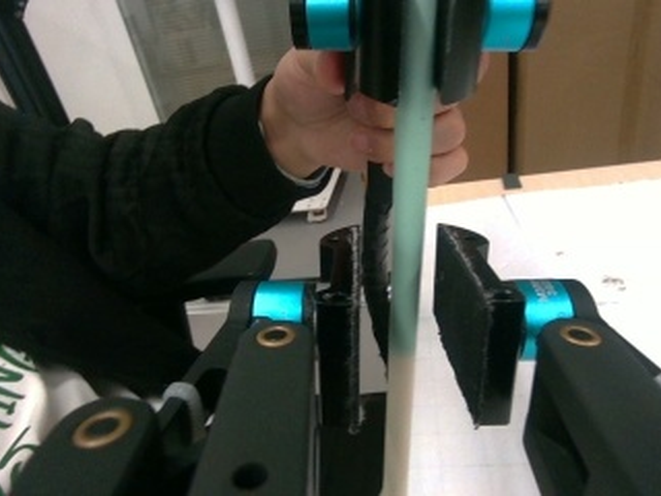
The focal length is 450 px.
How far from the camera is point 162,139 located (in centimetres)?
30.8

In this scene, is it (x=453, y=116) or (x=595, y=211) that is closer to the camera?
(x=453, y=116)

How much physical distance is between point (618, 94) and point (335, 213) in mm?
1189

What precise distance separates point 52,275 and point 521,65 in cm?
168.8

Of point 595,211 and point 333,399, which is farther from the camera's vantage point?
point 595,211

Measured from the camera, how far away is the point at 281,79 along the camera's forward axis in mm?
220

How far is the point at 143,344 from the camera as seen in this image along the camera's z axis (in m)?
0.371

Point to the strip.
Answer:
[407, 187]

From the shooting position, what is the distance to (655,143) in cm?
162.7

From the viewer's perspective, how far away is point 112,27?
2.007m

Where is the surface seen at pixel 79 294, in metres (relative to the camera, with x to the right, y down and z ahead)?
(-0.185, 0.034, 0.341)

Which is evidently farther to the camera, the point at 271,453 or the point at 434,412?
the point at 434,412

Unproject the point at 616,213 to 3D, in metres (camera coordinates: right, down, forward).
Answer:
(0.274, -0.033, 0.413)

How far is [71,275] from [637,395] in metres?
0.366

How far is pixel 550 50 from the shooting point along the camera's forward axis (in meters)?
1.544

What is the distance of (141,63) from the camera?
83.23 inches

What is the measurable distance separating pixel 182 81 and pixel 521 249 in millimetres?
2111

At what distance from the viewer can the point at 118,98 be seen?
7.043ft
